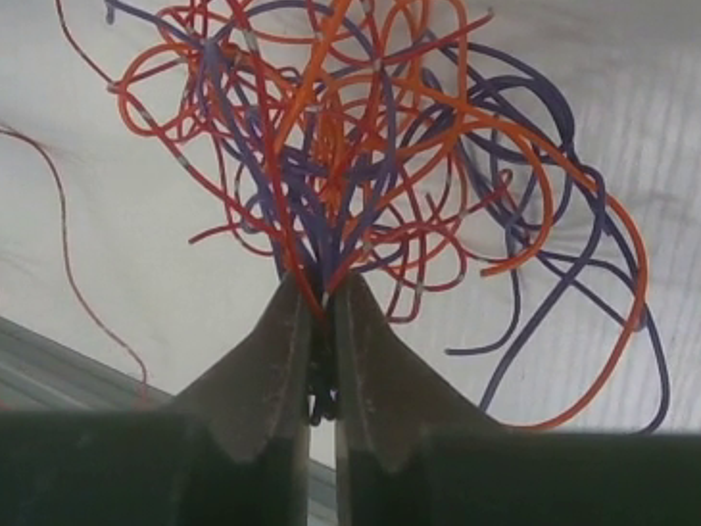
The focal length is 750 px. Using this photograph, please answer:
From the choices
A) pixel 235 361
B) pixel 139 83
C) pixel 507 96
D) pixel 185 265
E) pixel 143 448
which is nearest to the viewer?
pixel 143 448

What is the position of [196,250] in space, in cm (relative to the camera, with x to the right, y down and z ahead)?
(-6.4, -0.6, 31.8)

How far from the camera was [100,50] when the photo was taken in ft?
0.94

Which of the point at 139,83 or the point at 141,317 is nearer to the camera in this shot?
the point at 139,83

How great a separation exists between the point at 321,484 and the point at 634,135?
155 millimetres

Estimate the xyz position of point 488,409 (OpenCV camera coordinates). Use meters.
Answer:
(0.052, 0.054, 0.287)

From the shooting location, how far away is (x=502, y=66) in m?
0.22

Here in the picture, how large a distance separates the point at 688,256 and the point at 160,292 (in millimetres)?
222

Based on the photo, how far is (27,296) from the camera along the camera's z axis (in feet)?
1.30

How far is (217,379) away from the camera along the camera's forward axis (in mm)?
91

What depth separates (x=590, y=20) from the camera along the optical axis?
7.90 inches

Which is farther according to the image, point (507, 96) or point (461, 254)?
point (461, 254)

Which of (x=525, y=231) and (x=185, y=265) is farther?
(x=185, y=265)

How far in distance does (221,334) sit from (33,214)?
0.11 metres

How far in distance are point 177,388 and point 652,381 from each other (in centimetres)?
22.1

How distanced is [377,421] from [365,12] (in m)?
0.17

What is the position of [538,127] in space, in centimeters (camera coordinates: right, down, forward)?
(5.6, -4.0, 21.9)

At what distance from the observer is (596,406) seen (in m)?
0.26

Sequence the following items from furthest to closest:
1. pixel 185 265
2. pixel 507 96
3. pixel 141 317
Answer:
pixel 141 317 > pixel 185 265 > pixel 507 96

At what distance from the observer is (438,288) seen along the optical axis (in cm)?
27.0

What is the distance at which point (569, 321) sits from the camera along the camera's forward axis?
25.2cm

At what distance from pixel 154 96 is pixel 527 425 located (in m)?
0.19

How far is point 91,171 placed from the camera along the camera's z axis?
0.33 m
